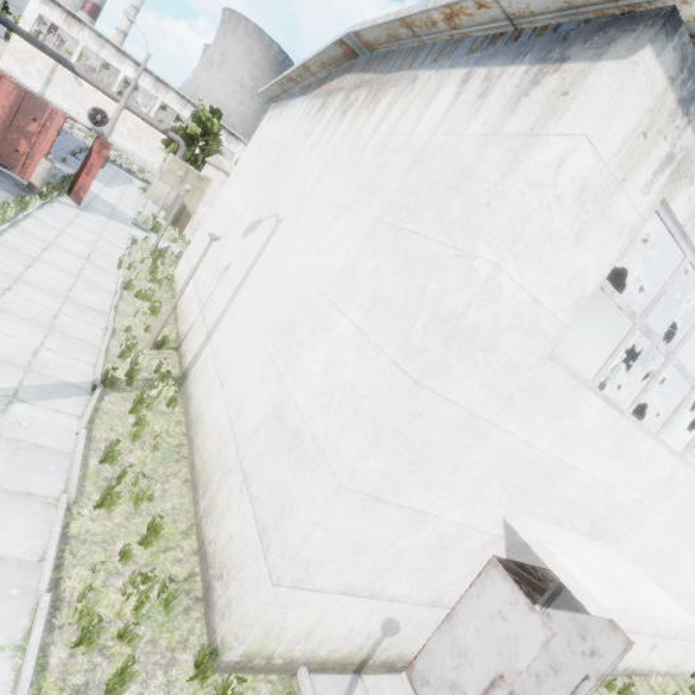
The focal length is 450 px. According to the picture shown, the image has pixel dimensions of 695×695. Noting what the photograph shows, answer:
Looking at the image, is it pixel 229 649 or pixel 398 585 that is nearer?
pixel 229 649

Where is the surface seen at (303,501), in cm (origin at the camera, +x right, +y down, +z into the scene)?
(-47, 171, 498)

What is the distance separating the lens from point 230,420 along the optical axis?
7.55 meters

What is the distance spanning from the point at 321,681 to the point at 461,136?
715 cm

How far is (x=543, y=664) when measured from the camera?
7131mm

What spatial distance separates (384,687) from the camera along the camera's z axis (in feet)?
20.1

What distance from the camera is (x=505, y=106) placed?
5.12 metres

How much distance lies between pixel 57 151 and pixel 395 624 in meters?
35.6

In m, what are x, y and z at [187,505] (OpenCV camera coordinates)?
(-2.49, 2.50, 7.19)

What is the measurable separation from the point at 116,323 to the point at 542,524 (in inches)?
424

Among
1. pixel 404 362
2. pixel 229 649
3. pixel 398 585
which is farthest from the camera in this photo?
pixel 398 585

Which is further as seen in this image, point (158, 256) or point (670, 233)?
point (158, 256)

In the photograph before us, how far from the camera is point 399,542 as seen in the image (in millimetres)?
5287

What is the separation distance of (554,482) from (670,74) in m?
4.84

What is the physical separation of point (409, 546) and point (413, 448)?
1.48 metres

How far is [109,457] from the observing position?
275 inches

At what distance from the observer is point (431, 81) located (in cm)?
701

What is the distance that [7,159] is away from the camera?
19052 millimetres

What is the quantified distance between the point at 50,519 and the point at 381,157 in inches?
270

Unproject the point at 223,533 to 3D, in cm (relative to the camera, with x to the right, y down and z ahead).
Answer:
(-164, 250, 610)

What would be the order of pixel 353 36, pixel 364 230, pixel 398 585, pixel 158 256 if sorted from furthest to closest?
1. pixel 158 256
2. pixel 353 36
3. pixel 364 230
4. pixel 398 585

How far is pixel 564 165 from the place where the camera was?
3996 millimetres

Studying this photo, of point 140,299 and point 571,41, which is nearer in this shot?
point 571,41
